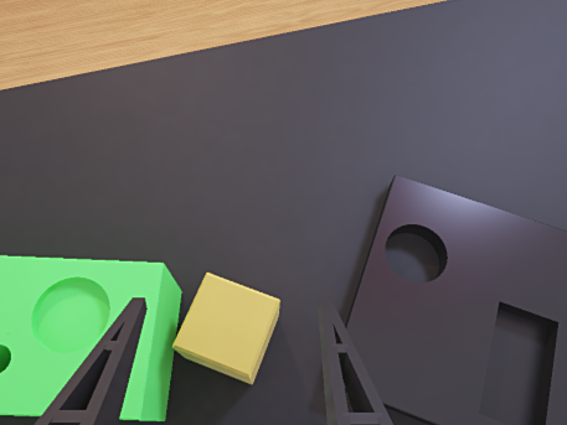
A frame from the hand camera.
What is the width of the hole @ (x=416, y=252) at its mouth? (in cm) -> 3.0 cm
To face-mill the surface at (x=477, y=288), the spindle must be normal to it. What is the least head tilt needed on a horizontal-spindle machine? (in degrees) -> 90°
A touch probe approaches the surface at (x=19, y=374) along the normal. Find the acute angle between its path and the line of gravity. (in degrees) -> 0°
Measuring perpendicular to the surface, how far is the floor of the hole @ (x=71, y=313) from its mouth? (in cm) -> 0.4 cm
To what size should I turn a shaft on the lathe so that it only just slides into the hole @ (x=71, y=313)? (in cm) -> 2.8 cm
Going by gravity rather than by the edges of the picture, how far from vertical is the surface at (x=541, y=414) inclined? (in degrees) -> 4°
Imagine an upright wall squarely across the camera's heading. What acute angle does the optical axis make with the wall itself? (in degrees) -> 26°
